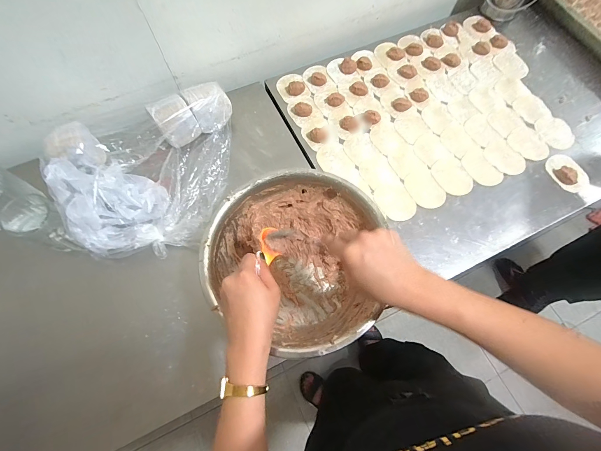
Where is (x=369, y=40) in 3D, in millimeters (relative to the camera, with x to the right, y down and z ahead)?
(187, -505, 789)

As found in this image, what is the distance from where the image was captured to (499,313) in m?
0.280

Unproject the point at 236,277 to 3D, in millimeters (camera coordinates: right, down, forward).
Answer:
(-76, 62, 342)

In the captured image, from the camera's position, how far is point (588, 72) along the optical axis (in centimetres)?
73.3

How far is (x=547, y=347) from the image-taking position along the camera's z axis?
0.867ft

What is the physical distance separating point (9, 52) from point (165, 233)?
43.5 cm

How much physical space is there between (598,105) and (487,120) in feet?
0.988

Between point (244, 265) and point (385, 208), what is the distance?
347mm

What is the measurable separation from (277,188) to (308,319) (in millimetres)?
239

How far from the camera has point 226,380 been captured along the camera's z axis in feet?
1.032

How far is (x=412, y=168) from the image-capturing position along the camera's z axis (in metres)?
0.627

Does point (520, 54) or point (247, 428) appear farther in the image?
point (520, 54)

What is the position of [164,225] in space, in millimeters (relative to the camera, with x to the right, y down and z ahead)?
(-247, 0, 525)

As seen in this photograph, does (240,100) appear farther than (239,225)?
Yes

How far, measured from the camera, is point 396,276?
0.297m

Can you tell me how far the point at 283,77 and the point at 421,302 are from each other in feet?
2.121

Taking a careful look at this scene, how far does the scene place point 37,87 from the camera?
1.889 ft

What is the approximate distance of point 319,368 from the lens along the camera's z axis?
3.840ft

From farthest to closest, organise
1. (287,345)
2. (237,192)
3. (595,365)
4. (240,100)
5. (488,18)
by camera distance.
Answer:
(488,18)
(240,100)
(237,192)
(287,345)
(595,365)

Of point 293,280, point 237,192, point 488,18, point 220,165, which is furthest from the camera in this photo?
point 488,18

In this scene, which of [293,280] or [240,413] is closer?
[240,413]

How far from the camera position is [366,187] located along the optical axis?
609mm

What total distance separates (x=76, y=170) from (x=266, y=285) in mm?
428
